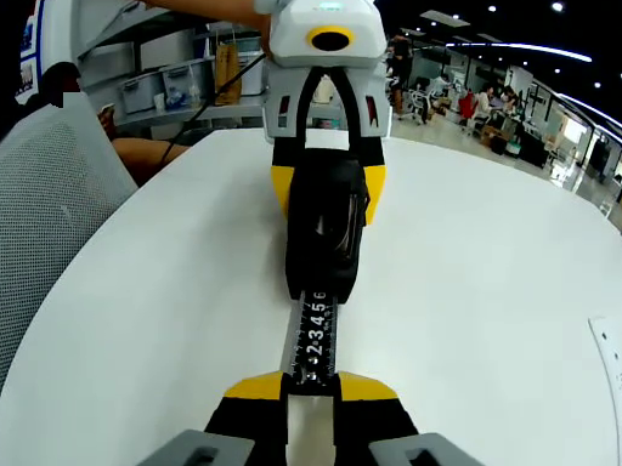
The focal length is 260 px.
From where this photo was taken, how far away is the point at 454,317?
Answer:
0.162 m
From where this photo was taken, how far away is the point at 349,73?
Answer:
0.163 m
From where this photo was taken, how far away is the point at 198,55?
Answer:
1.973 m
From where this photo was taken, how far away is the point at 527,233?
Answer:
0.259 m
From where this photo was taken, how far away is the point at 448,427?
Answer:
0.098 m
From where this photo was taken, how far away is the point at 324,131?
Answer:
0.508 m
